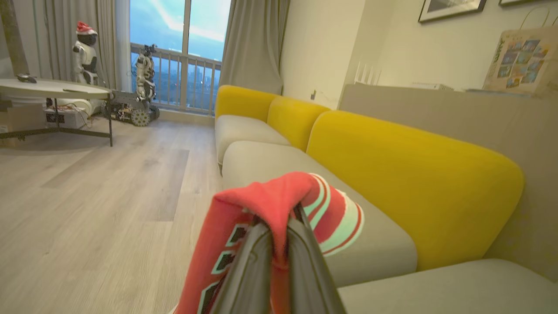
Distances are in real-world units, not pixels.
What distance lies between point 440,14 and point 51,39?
3817mm

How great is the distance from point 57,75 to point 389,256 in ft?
12.350

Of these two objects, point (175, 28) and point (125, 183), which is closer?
point (125, 183)

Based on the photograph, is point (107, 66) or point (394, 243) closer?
point (394, 243)

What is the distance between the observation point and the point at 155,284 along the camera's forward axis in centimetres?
77.3

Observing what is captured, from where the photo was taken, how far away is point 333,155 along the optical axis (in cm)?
130.7

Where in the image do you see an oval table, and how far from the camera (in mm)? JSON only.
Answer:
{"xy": [52, 89], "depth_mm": 1479}

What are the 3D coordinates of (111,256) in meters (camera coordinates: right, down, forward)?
(-0.653, 0.384, 0.842)

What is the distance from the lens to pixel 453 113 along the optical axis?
37.46 inches

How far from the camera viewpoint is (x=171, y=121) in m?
3.167

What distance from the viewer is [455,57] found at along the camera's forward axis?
1276 mm

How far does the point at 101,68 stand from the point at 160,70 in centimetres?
73.2

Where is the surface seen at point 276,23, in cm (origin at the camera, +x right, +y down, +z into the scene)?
(-3.2, -193.9, 314.7)

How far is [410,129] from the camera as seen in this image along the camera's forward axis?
0.941 meters

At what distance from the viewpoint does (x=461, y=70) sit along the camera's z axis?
1.236 m

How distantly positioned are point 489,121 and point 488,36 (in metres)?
0.670

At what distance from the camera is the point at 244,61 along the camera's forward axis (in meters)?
3.132
